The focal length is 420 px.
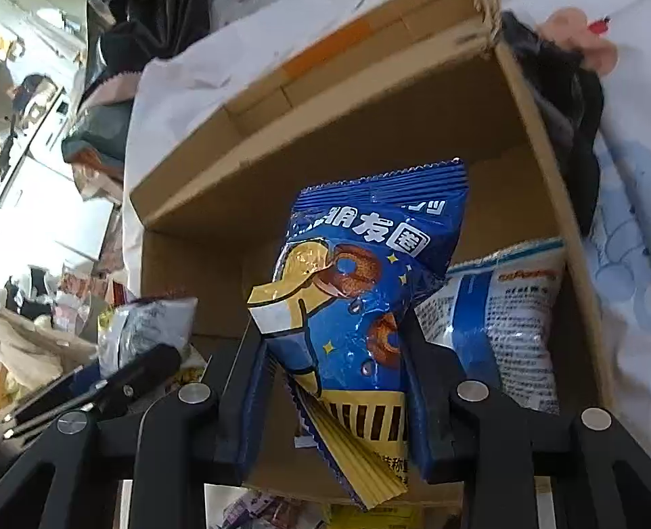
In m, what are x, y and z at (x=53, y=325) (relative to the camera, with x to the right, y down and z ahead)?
(-1.487, 0.386, 1.932)

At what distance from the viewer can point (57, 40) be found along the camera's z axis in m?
2.290

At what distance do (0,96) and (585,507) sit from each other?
3572 millimetres

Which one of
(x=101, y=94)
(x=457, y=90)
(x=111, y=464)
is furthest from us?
(x=101, y=94)

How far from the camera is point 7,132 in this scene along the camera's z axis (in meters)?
2.274

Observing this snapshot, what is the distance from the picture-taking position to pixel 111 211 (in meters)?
2.689

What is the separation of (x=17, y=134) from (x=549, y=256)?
317.7 centimetres

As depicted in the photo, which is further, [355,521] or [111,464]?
[355,521]

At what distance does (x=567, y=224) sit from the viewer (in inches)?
5.04

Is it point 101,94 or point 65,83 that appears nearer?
point 101,94

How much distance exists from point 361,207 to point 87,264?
2723 mm

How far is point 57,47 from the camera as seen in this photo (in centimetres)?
229.9

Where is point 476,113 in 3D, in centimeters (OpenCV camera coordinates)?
(8.0, -7.8, 20.1)

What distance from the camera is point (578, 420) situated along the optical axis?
0.227 feet

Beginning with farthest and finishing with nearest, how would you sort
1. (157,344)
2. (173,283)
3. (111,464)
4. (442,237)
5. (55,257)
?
(55,257) → (173,283) → (157,344) → (442,237) → (111,464)

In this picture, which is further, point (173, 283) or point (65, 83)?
point (65, 83)

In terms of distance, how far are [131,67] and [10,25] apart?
276.5cm

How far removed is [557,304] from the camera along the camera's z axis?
7.72 inches

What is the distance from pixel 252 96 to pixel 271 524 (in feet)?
1.272

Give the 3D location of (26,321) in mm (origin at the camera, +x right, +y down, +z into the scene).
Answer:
(-1129, 258, 1277)

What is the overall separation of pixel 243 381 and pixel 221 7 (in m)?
0.959

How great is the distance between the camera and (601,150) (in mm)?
216

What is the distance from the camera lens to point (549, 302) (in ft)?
0.581
